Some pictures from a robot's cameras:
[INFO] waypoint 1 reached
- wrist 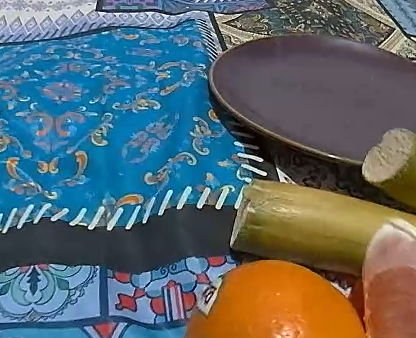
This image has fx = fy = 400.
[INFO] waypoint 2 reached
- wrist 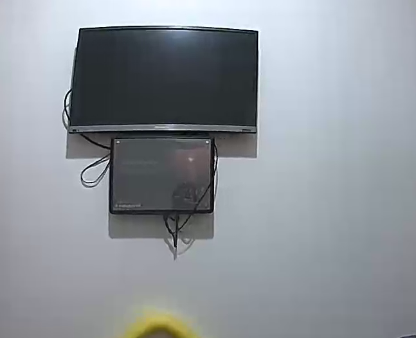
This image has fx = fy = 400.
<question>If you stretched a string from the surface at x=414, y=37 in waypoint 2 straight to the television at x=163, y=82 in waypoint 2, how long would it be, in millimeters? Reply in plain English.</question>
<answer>Just about 1249mm.</answer>
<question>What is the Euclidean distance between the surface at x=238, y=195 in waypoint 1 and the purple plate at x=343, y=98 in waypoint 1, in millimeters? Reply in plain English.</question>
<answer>They're about 133mm apart.</answer>
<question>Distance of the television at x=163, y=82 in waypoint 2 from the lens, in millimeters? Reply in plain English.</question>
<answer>Roughly 1518mm from the viewpoint.</answer>
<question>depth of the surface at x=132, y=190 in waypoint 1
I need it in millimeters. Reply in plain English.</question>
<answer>Maybe 214mm.</answer>
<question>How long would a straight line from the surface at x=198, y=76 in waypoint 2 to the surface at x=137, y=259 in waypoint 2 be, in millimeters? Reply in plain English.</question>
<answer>754mm or so.</answer>
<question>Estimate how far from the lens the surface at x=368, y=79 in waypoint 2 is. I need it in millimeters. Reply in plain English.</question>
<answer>It's roughly 1684mm from the lens.</answer>
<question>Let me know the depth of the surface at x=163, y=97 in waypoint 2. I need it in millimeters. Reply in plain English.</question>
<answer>Roughly 1512mm from the viewpoint.</answer>
